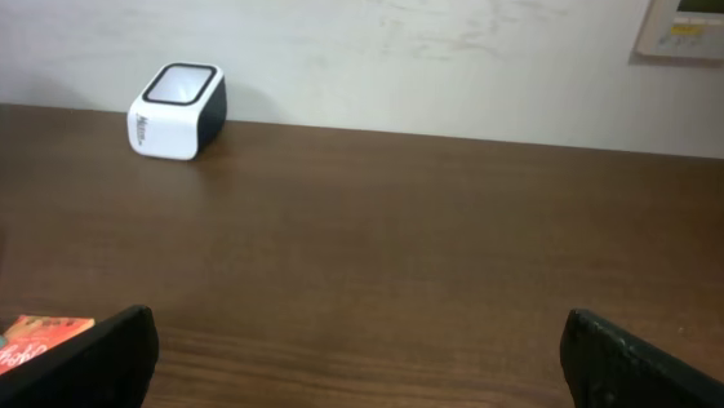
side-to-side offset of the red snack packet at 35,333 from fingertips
Left by 20.0 cm.
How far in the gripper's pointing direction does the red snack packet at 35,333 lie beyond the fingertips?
11.9 cm.
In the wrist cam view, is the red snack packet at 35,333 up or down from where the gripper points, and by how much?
Down by 12.5 cm.
